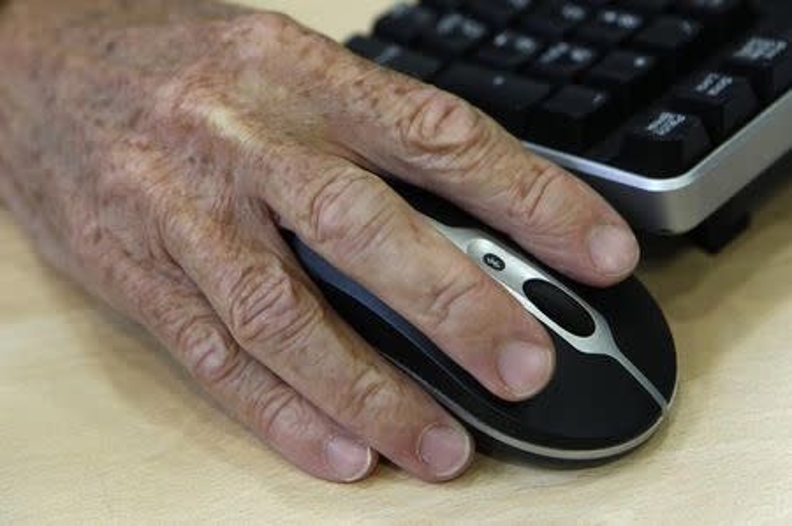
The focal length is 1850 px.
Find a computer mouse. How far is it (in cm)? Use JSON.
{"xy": [578, 324], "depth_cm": 41.7}
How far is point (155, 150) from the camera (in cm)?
47.3
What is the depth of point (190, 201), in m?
0.46
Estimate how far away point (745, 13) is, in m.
0.50
